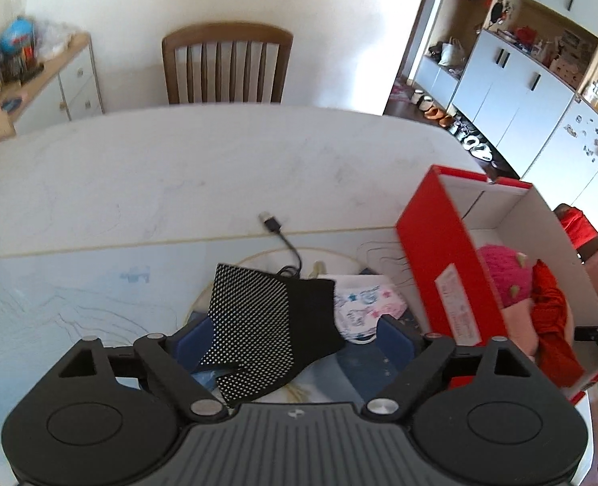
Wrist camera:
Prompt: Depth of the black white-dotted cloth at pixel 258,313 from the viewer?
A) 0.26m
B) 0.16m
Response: A

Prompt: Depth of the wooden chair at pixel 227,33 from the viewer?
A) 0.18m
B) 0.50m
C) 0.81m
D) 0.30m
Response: C

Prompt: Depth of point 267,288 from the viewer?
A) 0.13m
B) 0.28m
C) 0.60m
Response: B

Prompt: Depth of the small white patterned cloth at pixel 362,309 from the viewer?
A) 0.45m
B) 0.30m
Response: B

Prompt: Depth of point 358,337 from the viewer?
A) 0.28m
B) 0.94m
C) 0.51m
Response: A

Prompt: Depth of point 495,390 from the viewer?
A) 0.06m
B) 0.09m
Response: A

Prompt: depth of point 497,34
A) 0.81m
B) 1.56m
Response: B

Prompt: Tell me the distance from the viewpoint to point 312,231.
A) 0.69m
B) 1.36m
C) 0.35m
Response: C

